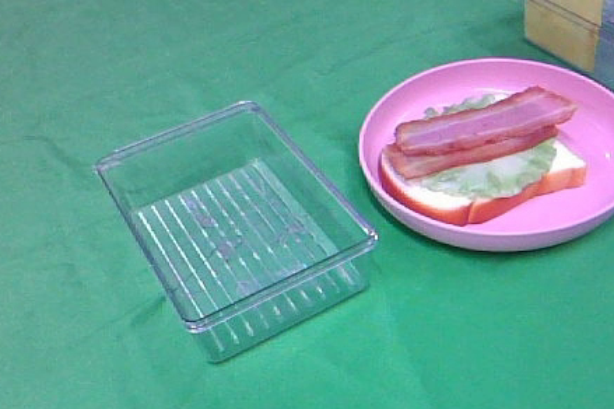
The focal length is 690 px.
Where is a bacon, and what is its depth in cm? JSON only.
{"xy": [533, 108], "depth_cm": 52.9}
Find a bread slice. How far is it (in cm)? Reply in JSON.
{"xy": [452, 209], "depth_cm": 48.6}
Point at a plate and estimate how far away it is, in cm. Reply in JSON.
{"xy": [604, 132], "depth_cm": 54.0}
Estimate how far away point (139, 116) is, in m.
0.63
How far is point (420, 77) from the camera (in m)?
0.57
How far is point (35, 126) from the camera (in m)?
0.63
